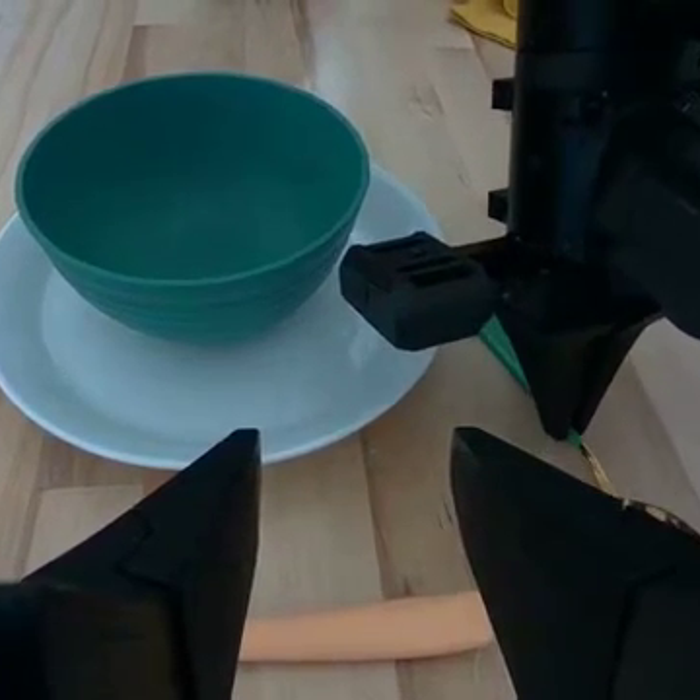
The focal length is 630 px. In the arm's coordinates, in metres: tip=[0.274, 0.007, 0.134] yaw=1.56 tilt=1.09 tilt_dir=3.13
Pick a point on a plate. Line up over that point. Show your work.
Plate: at (139, 397)
Where the gripper would land: (335, 692)
Error right in the image ≈ -0.084 m
Error up in the image ≈ 0.116 m
Image right, in the arm's axes = (cos(yaw), sin(yaw)) = (cos(1.56), sin(1.56)) = (0.011, 1.000)
Image up, in the arm's axes = (-sin(yaw), cos(yaw)) = (-1.000, 0.011)
Move = error right · image right + error up · image up = -0.084 · (0.011, 1.000) + 0.116 · (-1.000, 0.011) = (-0.117, -0.083) m
Goal = tip + move = (0.274, 0.007) + (-0.117, -0.083) = (0.157, -0.076) m
Length of the move = √((-0.117)² + (-0.083)²) = 0.143 m
Already lined up (within 0.02 m)? 0.143 ≥ 0.02, so no
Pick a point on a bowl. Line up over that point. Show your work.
Bowl: at (195, 175)
Where the gripper would land: (335, 692)
Error right in the image ≈ -0.069 m
Error up in the image ≈ 0.231 m
Image right, in the arm's axes = (cos(yaw), sin(yaw)) = (cos(1.56), sin(1.56)) = (0.011, 1.000)
Image up, in the arm's axes = (-sin(yaw), cos(yaw)) = (-1.000, 0.011)
Move = error right · image right + error up · image up = -0.069 · (0.011, 1.000) + 0.231 · (-1.000, 0.011) = (-0.232, -0.066) m
Goal = tip + move = (0.274, 0.007) + (-0.232, -0.066) = (0.042, -0.059) m
Length of the move = √((-0.232)² + (-0.066)²) = 0.241 m
Already lined up (within 0.02 m)? 0.241 ≥ 0.02, so no
